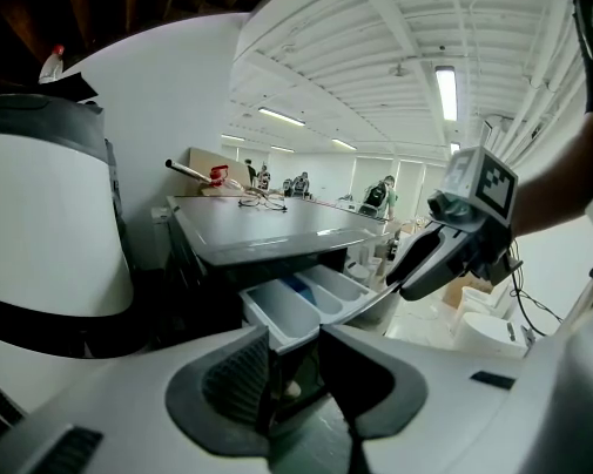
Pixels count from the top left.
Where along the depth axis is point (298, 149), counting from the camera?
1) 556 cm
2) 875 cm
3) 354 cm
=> 1
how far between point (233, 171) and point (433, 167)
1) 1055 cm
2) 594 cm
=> 2
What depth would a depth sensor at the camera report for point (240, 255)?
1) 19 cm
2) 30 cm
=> 1
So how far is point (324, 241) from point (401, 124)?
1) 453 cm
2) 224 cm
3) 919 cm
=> 1
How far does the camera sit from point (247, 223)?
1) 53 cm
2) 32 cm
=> 2
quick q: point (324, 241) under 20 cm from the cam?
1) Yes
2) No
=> 2
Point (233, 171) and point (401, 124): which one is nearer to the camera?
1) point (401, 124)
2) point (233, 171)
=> 2
